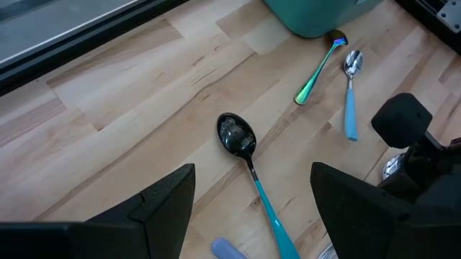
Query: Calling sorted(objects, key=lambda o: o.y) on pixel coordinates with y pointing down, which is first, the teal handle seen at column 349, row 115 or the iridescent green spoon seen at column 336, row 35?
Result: the iridescent green spoon
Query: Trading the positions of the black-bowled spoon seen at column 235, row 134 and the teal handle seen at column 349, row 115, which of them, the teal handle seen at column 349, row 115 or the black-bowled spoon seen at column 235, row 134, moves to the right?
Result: the black-bowled spoon
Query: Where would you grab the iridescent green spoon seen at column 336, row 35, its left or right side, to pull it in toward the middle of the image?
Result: left
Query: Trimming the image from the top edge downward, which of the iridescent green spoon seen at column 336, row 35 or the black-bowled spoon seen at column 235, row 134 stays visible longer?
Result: the black-bowled spoon
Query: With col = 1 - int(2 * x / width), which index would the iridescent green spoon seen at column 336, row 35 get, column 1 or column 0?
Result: column 0
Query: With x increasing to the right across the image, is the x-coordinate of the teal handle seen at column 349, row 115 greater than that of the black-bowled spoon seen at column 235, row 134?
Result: yes
